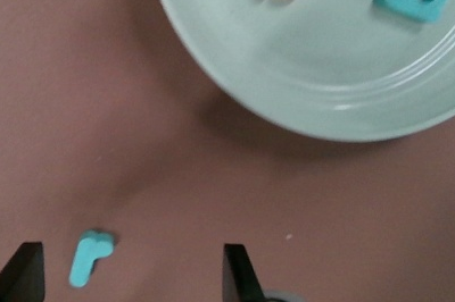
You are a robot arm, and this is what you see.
Q: tool tip to the pale green plate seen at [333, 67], distance please
Measure in inches. Roughly is fine. Just the number.
A: 5
